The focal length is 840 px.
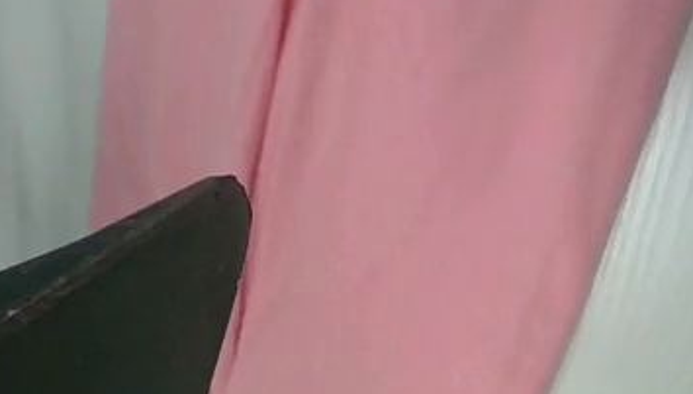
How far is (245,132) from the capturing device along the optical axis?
0.319 meters

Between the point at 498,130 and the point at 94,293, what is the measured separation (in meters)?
0.162

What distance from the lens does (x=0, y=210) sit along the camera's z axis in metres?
0.452

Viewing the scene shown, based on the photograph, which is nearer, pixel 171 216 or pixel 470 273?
pixel 171 216

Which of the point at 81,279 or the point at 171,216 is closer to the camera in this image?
the point at 81,279

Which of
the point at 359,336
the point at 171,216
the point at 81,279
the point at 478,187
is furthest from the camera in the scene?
the point at 359,336

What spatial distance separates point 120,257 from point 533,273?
6.52 inches

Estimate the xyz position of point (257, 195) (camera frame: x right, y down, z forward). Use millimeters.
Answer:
(-31, -1, 326)

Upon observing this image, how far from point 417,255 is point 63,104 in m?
0.190

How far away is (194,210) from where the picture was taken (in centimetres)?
13.5

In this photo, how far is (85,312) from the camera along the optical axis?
106 mm

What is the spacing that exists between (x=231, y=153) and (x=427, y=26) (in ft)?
0.340

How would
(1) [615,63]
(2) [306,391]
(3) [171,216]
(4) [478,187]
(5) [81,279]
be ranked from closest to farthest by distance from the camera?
(5) [81,279]
(3) [171,216]
(1) [615,63]
(4) [478,187]
(2) [306,391]

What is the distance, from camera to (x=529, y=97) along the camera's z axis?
23.8 cm

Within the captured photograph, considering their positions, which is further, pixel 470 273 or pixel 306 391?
pixel 306 391

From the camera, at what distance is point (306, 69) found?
0.291 meters

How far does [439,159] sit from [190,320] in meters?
0.144

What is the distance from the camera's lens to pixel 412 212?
0.280 meters

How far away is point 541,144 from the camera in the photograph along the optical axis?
24.0 cm

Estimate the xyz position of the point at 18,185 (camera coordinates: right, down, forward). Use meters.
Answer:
(-0.150, -0.007, 0.434)

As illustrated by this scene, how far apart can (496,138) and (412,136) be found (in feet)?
0.104

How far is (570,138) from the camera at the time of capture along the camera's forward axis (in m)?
0.233

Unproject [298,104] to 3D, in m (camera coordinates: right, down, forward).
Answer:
(-0.015, -0.032, 0.298)
